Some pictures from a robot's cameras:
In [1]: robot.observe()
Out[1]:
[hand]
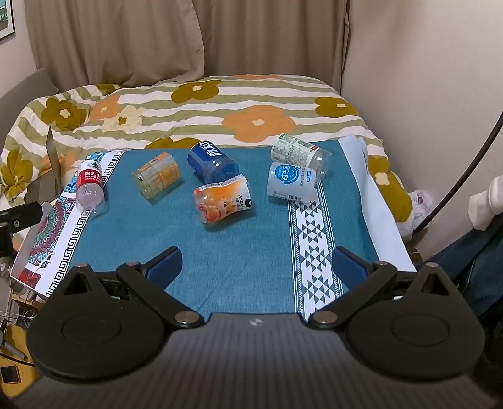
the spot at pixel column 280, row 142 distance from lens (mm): 438
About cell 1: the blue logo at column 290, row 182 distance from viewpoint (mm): 371
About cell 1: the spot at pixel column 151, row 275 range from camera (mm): 94
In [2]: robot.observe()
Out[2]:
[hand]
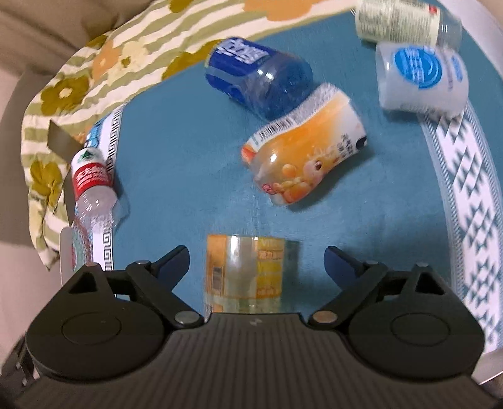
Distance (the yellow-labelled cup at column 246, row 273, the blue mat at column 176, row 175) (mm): 160
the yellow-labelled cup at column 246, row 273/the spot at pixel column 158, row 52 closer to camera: yellow-labelled cup at column 246, row 273
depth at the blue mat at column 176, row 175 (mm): 258
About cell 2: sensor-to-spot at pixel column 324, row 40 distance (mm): 220
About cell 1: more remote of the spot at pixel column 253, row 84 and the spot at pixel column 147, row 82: spot at pixel column 147, row 82
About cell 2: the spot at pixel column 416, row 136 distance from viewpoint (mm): 166
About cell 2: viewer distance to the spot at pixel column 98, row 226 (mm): 307
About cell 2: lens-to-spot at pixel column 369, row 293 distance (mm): 66
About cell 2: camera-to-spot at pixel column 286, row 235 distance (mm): 197
